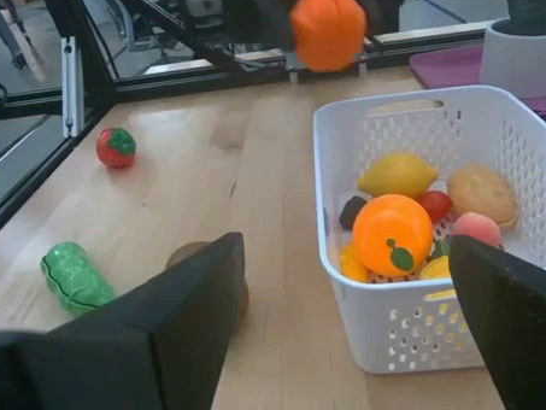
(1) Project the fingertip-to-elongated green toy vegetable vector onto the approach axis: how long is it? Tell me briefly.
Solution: 5.1 inches.
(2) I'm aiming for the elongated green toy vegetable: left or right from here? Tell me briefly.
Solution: I'm going with left.
